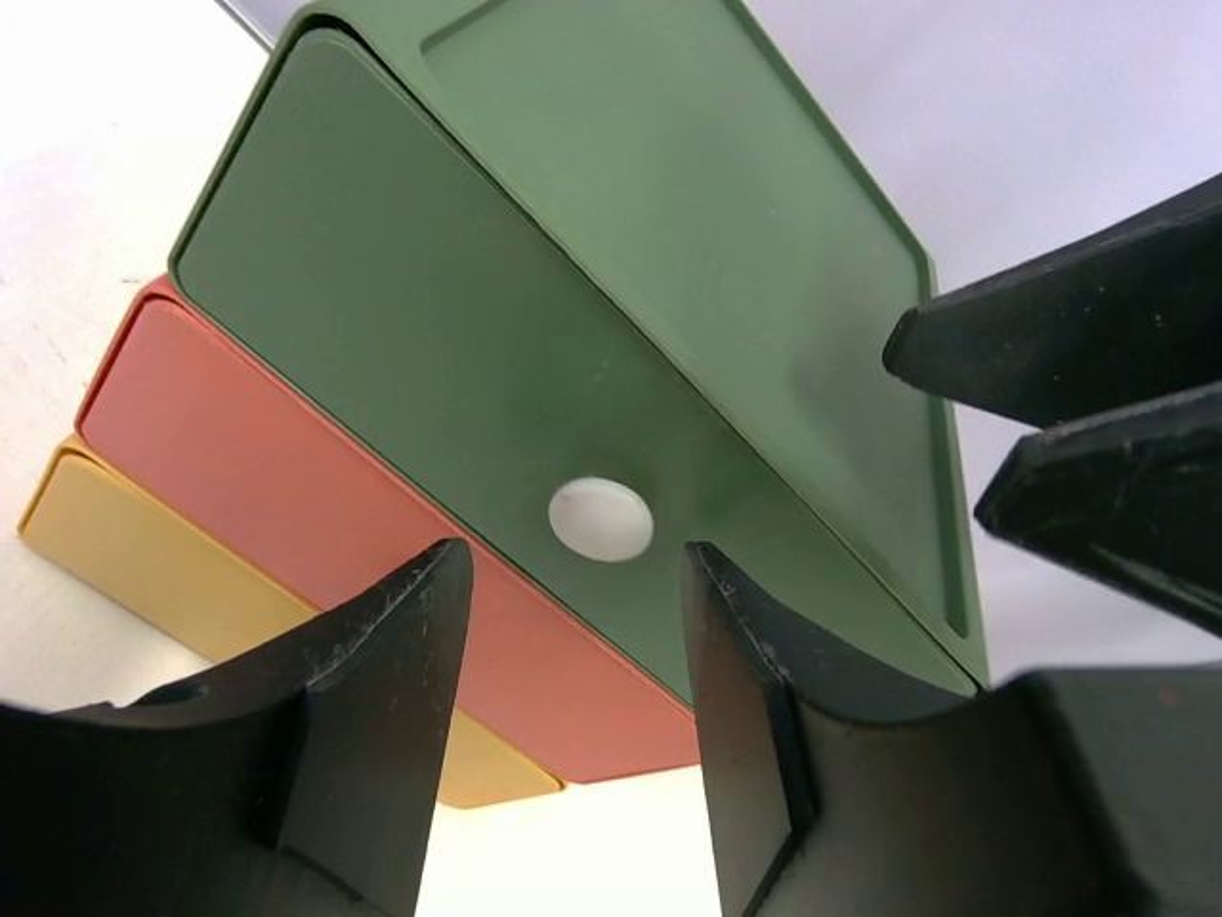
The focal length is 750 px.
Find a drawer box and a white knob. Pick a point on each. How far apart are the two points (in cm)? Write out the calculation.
Drawer box: pixel (554, 243), depth: about 11.9 cm
White knob: pixel (600, 516), depth: about 15.2 cm
Difference across the image: about 4.6 cm
Depth difference = 15.2 - 11.9 = 3.3 cm
Straight-line distance = sqrt(difference across the image^2 + depth difference^2) = sqrt(4.6^2 + 3.3^2) = 5.7 cm
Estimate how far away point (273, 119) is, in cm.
11.6
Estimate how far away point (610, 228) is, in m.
0.13
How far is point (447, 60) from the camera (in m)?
0.12
